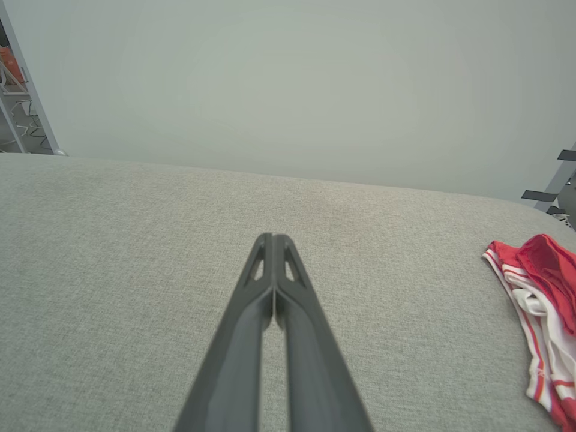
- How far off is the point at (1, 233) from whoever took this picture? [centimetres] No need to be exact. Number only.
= 30
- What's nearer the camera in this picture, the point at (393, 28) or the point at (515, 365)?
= point at (515, 365)
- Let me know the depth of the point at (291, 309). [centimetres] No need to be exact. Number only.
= 8
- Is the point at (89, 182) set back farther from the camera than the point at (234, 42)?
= No
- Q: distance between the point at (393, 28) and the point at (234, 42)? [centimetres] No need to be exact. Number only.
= 28
